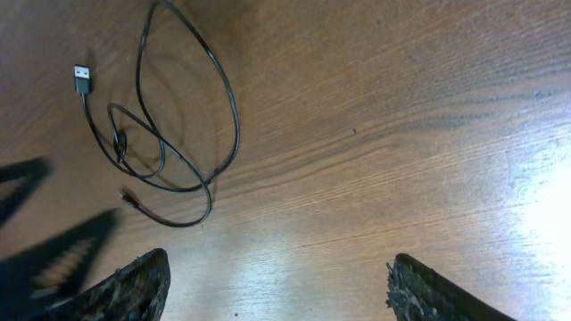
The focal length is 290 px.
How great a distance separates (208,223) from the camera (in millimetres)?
329

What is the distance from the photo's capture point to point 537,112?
0.19m

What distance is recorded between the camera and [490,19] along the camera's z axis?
17.9 cm

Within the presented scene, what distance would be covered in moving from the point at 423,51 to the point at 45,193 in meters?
0.51

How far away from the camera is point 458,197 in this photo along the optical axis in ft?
0.74

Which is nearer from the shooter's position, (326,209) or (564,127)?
(564,127)

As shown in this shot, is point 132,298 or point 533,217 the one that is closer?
point 132,298

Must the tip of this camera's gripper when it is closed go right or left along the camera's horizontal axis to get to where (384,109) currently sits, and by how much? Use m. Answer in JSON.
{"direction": "right", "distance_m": 0.077}

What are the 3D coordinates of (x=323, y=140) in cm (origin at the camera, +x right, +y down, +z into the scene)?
(3.4, -1.6, 24.5)

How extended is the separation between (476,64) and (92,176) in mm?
420

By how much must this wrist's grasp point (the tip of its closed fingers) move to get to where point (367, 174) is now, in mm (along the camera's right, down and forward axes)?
(71, -23, 149)

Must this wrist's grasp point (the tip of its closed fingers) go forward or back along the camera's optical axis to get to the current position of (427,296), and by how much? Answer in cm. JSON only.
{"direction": "back", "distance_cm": 2.2}

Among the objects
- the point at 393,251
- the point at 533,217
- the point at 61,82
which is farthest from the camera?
the point at 61,82

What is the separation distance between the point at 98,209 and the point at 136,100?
188mm

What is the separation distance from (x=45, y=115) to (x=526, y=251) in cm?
51.4

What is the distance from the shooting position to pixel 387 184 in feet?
0.79

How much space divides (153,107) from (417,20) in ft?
0.81

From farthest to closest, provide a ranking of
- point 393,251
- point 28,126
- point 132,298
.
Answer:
point 28,126 > point 393,251 > point 132,298

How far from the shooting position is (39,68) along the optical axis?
1.064 feet

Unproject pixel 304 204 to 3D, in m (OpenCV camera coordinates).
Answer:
(0.021, 0.043, 0.276)

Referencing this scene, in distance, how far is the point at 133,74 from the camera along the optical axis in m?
0.28

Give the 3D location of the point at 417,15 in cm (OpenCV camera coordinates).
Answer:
(8.9, -9.6, 19.1)

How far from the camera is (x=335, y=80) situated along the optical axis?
224 mm

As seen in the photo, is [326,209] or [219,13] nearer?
[219,13]

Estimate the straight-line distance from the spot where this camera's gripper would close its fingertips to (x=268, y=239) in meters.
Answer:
0.22

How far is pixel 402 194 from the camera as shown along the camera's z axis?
241mm

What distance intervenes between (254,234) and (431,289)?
255 millimetres
